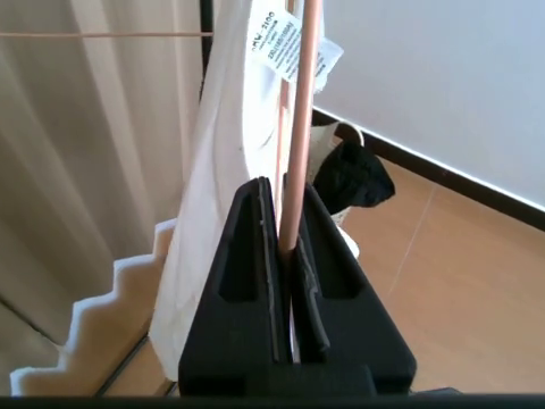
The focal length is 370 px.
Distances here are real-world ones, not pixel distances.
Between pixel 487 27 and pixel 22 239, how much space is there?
142.5 centimetres

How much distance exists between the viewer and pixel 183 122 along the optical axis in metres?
1.055

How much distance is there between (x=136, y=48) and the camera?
2.481ft

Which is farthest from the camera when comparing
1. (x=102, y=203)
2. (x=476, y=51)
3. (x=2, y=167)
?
(x=476, y=51)

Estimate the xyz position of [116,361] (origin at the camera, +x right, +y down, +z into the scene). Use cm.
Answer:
(-46.8, 47.1, 106.0)

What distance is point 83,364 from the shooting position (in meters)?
1.045

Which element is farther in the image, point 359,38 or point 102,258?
point 359,38

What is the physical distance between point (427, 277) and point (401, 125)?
2.046 feet

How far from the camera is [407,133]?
5.172 feet

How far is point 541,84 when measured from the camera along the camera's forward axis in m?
1.226

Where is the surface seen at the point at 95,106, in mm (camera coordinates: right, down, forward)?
(-367, -204, 735)

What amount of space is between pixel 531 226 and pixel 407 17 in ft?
3.486

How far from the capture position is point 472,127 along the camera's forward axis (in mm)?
1423

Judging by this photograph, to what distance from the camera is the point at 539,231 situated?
166.1 centimetres

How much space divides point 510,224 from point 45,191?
1779 mm

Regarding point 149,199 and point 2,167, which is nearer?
point 2,167

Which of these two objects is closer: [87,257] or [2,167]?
[2,167]

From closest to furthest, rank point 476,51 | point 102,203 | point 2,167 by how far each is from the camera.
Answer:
point 2,167, point 102,203, point 476,51

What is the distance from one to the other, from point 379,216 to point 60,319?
126.6 cm

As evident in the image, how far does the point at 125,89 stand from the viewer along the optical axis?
78.5 centimetres

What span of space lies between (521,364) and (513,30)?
1.090 metres

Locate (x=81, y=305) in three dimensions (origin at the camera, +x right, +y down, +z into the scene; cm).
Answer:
(-59.2, 31.1, 108.7)

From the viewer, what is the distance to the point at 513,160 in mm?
1437
